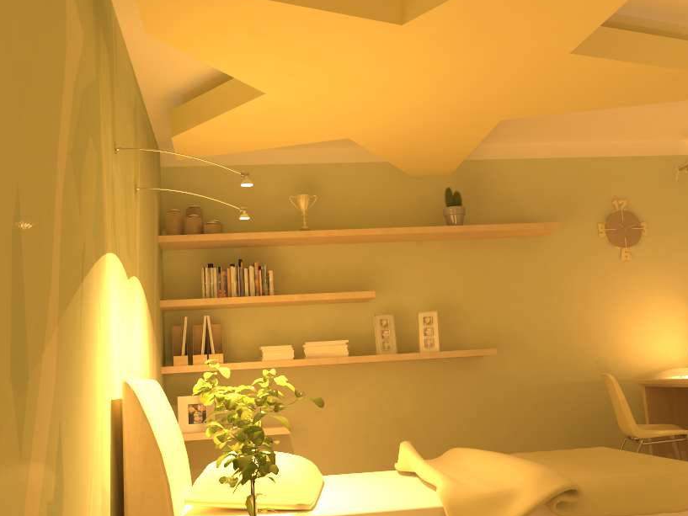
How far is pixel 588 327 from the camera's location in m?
5.18

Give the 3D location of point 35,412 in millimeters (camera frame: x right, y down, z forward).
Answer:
(-662, 333, 1582)

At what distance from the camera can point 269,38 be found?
2.85 metres

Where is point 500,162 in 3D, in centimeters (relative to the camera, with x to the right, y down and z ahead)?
(110, -67, 529)

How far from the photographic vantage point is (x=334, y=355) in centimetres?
464

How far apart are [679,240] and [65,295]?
466 centimetres

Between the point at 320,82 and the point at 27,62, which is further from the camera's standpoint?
the point at 320,82

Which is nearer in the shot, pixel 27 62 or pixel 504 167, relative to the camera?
pixel 27 62

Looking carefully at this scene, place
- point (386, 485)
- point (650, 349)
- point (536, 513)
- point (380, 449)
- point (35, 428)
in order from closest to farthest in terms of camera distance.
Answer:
point (35, 428)
point (536, 513)
point (386, 485)
point (380, 449)
point (650, 349)

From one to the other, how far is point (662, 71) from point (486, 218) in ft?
6.18

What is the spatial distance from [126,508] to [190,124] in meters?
2.00

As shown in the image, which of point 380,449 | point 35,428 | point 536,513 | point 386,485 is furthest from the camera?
point 380,449

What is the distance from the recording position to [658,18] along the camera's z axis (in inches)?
137

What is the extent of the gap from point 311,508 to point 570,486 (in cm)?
93

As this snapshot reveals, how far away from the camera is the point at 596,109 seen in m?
3.92

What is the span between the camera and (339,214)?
16.6 feet

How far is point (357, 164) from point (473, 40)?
2.18m

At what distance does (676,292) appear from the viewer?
17.4ft

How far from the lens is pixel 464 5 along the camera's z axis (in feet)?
8.88

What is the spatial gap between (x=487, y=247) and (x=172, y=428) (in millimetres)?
2731

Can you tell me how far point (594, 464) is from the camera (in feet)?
10.6

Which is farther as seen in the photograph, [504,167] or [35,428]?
[504,167]

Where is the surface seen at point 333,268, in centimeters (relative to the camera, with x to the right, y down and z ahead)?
(-7, 7, 499)
